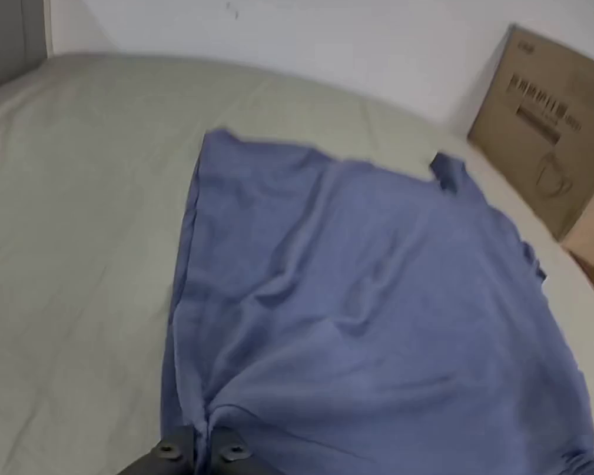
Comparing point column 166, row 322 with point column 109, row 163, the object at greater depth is point column 109, row 163.
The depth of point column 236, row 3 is 85.4 centimetres.
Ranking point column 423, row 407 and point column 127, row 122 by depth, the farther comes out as point column 127, row 122.
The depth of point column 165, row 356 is 20.8 centimetres.
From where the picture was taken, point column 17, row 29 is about 56.8 centimetres away.
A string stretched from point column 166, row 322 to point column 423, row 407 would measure 22.2 centimetres.
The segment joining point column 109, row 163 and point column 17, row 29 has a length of 70.8 centimetres.
